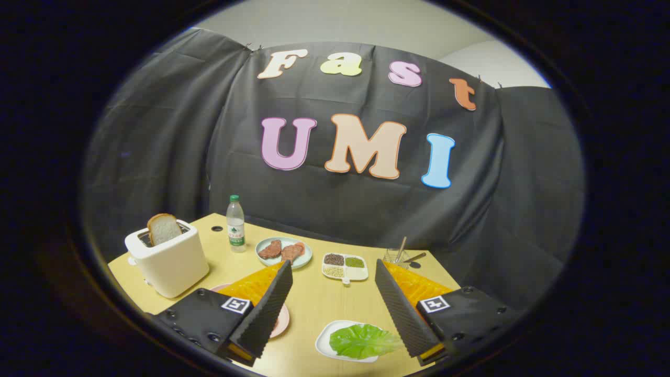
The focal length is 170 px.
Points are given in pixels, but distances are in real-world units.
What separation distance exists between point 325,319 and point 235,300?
366mm

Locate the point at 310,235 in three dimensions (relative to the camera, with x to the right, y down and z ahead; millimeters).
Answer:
(-163, 255, 906)

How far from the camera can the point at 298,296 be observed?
1.233 ft

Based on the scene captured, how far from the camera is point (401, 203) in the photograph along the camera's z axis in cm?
84.2

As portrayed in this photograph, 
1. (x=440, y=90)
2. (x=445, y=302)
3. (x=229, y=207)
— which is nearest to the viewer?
(x=445, y=302)

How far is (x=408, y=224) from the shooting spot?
0.844 metres

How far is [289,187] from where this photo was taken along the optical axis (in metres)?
0.871

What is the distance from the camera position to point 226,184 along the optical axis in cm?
83.8

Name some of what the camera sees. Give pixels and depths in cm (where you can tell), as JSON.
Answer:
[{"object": "white toaster", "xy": [167, 259]}, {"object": "pink plate", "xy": [281, 320]}, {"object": "small white tray", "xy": [325, 343]}, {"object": "water bottle", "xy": [235, 224]}, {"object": "wooden table", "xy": [314, 301], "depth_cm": 36.8}, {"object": "green lettuce leaf", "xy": [364, 340]}]

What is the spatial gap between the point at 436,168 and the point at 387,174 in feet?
0.900

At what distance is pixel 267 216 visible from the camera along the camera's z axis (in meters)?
0.896

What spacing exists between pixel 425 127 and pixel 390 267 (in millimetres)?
890

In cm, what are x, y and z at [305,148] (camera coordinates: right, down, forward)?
(-17.4, -26.7, 82.4)

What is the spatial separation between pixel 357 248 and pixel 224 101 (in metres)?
1.272

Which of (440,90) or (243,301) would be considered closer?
(243,301)

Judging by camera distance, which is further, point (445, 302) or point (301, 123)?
point (301, 123)

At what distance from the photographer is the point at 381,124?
0.772m

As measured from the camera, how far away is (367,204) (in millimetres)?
861
